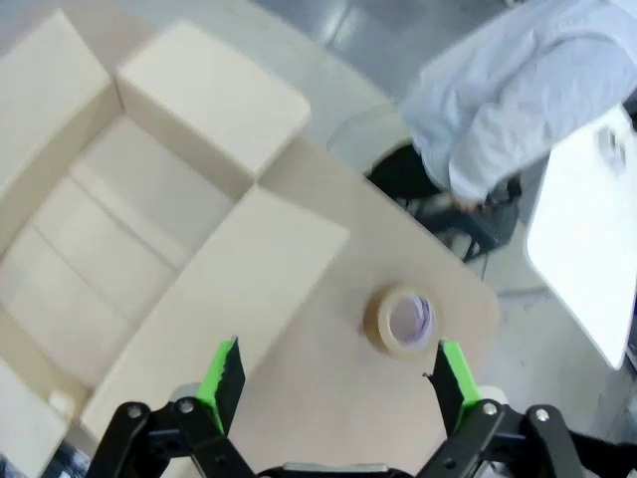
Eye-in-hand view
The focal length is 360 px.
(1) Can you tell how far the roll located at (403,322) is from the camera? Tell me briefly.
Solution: Somewhere near 51.1 cm.
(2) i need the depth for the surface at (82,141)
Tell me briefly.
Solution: Roughly 42.3 cm.
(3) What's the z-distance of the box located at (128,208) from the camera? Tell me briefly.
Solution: About 45.3 cm.
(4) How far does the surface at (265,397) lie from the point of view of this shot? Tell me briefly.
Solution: Approximately 45.3 cm.
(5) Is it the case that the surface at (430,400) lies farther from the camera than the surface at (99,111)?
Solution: yep
